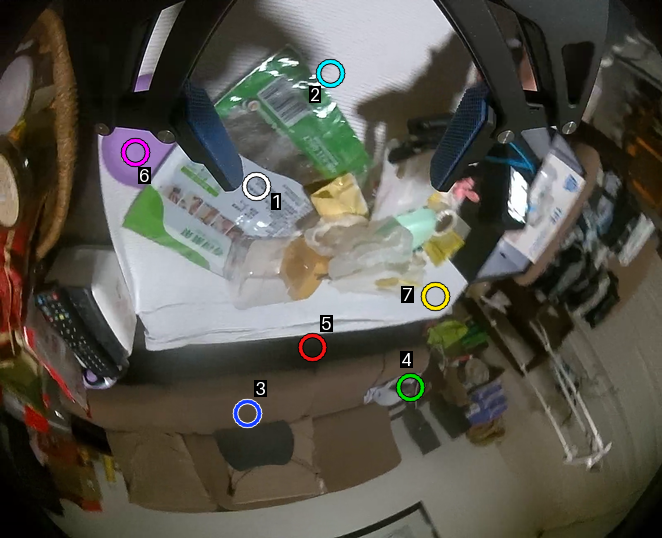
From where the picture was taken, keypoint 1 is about 27.6 centimeters away.
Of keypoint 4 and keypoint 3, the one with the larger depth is keypoint 4.
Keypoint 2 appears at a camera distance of 23.3 centimeters.
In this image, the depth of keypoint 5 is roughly 105.6 centimeters.
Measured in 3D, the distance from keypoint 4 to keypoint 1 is 125.9 centimeters.
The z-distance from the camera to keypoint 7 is 67.8 centimeters.
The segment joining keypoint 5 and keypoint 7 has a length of 60.2 centimeters.
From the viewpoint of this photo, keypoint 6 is 19.7 centimeters away.
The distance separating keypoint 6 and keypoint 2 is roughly 23.8 centimeters.
